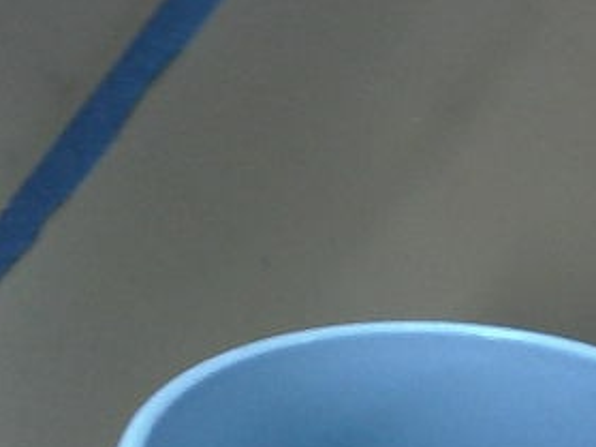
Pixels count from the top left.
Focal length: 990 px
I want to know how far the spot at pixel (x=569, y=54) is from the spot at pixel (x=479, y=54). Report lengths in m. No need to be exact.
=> 0.02 m.
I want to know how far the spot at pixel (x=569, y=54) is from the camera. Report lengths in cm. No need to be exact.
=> 22 cm.
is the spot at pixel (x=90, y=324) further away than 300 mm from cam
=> No.
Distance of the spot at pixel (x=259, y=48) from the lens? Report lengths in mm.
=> 221 mm.
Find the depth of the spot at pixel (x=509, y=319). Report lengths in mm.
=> 218 mm.
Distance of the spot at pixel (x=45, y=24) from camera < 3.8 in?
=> No.
